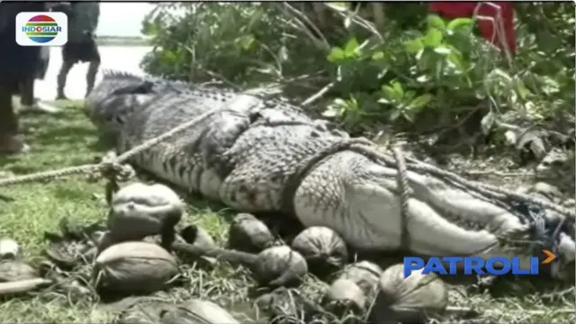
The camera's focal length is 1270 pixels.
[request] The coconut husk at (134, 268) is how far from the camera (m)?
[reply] 3.70
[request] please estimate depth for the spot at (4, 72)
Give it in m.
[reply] 3.87
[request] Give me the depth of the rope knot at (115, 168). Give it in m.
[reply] 3.86
